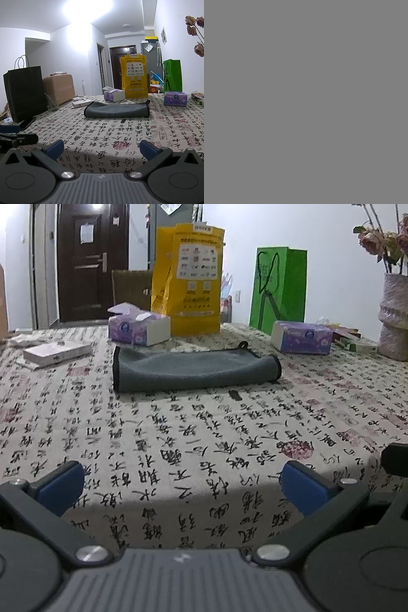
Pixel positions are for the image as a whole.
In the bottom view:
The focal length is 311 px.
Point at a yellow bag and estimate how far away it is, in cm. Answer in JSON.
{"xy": [189, 293], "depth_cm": 78.8}
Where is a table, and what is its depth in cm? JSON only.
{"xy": [185, 442], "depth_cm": 35.6}
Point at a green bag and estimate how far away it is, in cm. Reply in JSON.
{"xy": [277, 289], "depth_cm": 84.4}
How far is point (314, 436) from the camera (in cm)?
36.5
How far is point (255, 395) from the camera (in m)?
0.482
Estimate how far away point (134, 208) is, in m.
4.296
